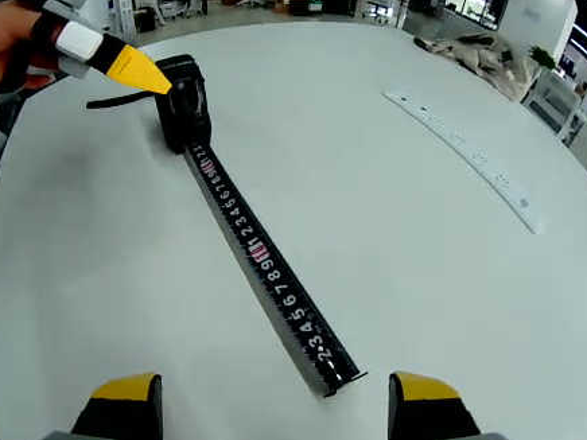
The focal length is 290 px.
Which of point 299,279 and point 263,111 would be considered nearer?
point 299,279

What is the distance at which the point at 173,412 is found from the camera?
0.129 meters

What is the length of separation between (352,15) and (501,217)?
5.285m

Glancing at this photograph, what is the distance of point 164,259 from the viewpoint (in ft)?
0.629

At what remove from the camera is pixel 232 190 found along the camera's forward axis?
0.221 m

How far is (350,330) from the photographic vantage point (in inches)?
6.91

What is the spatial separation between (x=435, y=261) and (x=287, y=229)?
0.417 ft

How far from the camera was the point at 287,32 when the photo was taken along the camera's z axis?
571mm

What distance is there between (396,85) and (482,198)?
0.261m

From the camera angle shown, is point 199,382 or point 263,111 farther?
point 263,111

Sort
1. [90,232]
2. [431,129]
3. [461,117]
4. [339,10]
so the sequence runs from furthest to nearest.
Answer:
[339,10] → [461,117] → [431,129] → [90,232]

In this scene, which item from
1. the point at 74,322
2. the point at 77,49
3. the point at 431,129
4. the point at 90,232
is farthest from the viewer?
the point at 431,129

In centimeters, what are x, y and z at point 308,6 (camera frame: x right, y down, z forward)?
(30.5, -349.3, 366.4)

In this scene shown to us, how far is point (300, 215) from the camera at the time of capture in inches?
9.02

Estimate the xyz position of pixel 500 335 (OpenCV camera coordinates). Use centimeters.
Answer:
(17.8, 9.2, 18.0)

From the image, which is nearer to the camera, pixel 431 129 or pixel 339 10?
pixel 431 129

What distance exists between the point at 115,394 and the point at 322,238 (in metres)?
0.177

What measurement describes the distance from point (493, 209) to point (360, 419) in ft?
0.882

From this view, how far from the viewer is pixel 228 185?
0.738 feet

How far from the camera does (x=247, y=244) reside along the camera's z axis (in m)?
0.196

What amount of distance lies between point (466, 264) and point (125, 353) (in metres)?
0.278

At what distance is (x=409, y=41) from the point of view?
0.725 meters

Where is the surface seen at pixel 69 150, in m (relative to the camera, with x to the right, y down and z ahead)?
(-0.270, -0.093, 0.261)
